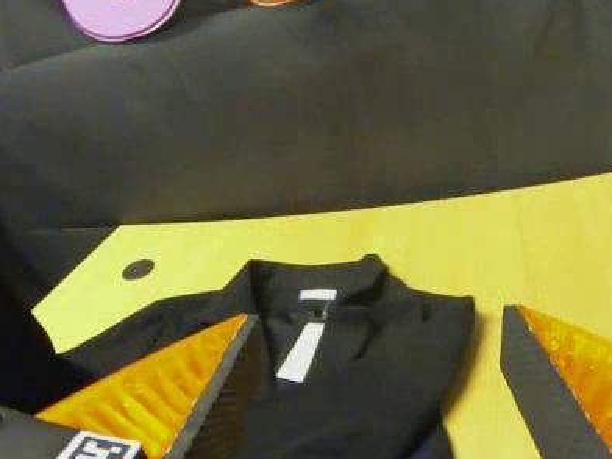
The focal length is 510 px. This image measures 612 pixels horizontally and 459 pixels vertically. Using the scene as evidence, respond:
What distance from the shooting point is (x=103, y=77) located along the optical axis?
805 millimetres

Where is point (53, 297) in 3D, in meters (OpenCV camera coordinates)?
(-0.429, 0.146, 0.800)

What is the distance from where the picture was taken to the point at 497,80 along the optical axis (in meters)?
0.636

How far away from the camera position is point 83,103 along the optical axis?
850 millimetres

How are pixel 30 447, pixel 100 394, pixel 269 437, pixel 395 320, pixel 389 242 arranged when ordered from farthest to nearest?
pixel 389 242
pixel 395 320
pixel 269 437
pixel 100 394
pixel 30 447

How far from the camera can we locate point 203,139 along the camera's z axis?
82.5cm

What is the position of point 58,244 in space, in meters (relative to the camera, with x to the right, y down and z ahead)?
(-0.571, 0.058, 1.096)

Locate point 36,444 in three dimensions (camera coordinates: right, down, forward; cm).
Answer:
(-5.1, 4.8, 8.0)

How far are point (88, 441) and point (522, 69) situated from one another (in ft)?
2.261

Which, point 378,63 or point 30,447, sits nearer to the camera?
point 30,447

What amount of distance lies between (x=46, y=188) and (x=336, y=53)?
705mm

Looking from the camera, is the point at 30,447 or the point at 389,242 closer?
the point at 30,447

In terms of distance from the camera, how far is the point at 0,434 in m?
0.080

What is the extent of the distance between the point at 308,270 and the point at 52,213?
694mm

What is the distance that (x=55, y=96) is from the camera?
858 millimetres

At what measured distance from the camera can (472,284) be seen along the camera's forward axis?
0.541 m

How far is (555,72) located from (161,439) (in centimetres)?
68.5

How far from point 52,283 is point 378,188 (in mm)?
901

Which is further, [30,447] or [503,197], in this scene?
[503,197]

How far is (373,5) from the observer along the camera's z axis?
2.055 feet

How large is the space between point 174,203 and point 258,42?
0.374m

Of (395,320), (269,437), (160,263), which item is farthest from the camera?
(160,263)

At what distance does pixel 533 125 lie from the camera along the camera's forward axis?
656mm
